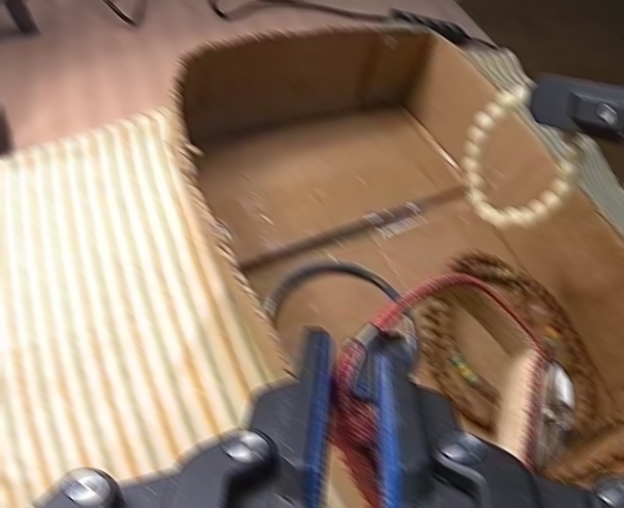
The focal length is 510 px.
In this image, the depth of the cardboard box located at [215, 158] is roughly 266 millimetres.
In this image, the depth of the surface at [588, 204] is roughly 235 millimetres.
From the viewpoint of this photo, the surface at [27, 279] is 213 millimetres away.
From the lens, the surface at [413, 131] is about 313 millimetres away.
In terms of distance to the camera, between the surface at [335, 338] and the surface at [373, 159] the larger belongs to the surface at [373, 159].
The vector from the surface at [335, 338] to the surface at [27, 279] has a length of 146 millimetres.
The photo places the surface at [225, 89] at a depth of 250 millimetres.
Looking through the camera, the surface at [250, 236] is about 246 millimetres away.
